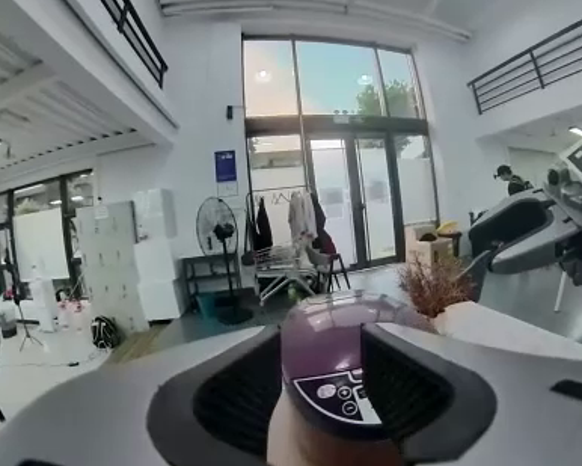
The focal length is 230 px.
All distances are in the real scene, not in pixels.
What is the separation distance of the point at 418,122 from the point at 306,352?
15.718 feet

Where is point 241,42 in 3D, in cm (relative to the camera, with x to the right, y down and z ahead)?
(-94.2, -326.2, 319.5)

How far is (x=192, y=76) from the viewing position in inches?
118.19

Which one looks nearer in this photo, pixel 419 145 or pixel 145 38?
pixel 145 38

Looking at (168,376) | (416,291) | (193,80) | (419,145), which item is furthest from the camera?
(419,145)

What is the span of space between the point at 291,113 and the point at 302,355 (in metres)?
3.818

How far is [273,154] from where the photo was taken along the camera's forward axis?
3502mm

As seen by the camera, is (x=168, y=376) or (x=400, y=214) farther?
(x=400, y=214)

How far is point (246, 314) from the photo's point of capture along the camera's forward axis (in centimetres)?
268.7

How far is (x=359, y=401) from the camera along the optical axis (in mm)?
225

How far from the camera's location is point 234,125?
3.154 meters

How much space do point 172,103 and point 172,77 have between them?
46.7 cm

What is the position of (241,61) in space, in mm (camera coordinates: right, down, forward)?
(-870, -2776, 3130)

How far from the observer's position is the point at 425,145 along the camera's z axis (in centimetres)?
382.6

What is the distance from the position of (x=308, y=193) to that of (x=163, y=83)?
2.876 m

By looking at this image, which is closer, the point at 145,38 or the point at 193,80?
the point at 145,38

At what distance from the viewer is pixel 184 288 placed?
299.3 centimetres

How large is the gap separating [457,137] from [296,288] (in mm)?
4233

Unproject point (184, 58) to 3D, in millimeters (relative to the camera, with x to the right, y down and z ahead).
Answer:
(-1796, -2762, 2951)

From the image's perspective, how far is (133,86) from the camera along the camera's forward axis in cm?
180.2

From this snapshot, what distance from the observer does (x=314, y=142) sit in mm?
3581

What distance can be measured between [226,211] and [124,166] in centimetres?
174.5

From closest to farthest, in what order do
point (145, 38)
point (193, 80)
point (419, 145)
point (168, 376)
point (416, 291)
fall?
point (168, 376), point (416, 291), point (145, 38), point (193, 80), point (419, 145)
